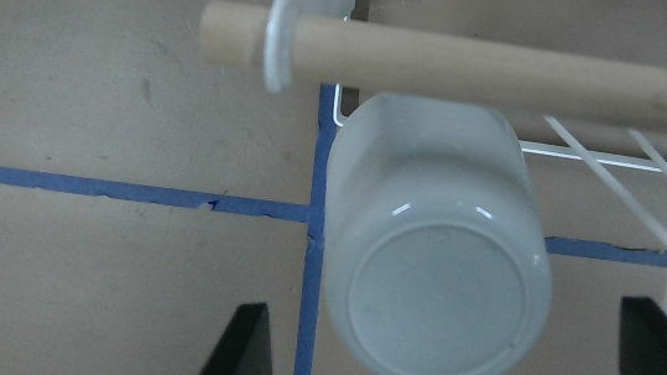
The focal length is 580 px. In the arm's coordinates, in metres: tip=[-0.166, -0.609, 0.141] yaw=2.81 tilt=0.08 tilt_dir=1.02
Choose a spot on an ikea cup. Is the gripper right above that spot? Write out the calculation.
Ikea cup: pixel (432, 284)
Going straight down, the gripper lands at: (441, 314)
Error right in the image ≈ -0.002 m
Error up in the image ≈ 0.018 m
Image right, in the arm's axes = (cos(yaw), sin(yaw)) = (cos(2.81), sin(2.81)) = (-0.946, 0.326)
Image up, in the arm's axes = (-sin(yaw), cos(yaw)) = (-0.326, -0.946)
Move = error right · image right + error up · image up = -0.002 · (-0.946, 0.326) + 0.018 · (-0.326, -0.946) = (-0.004, -0.018) m
New position = tip + move = (-0.166, -0.609) + (-0.004, -0.018) = (-0.170, -0.627) m
Length of the move = √((-0.004)² + (-0.018)²) = 0.018 m
Lined up (within 0.02 m)? 0.018 < 0.02, so yes
